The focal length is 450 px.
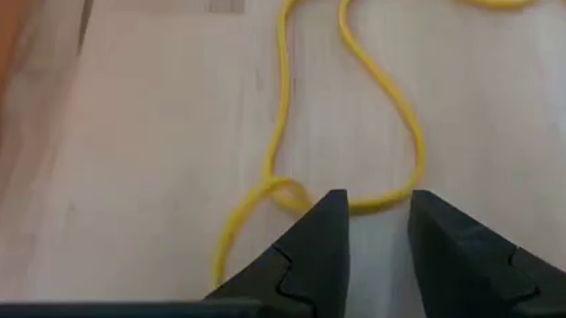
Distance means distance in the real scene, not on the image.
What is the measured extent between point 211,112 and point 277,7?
0.038 m

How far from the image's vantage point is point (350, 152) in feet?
0.374

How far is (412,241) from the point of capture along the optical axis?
0.317 ft

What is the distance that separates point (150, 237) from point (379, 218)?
0.176 feet

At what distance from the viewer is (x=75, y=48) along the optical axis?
0.420ft

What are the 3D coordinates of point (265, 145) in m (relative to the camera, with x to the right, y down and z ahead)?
(-0.004, -0.004, 0.115)

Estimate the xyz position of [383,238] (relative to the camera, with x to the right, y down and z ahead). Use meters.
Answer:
(0.024, 0.019, 0.105)

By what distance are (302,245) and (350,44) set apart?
68 mm

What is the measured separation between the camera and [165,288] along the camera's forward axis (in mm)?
104

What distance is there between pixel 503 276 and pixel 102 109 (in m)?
0.103

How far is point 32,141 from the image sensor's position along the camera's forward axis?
0.119 m

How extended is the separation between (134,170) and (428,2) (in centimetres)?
9.6

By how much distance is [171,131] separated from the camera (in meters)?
0.118

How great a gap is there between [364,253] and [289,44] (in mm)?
61

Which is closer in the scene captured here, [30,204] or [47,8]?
[30,204]

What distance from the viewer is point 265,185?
0.365 feet

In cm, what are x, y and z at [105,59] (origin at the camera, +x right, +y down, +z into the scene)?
(-4.8, -2.7, 12.6)

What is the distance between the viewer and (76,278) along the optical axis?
0.348 ft

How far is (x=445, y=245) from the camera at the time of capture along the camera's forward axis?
7.7 centimetres
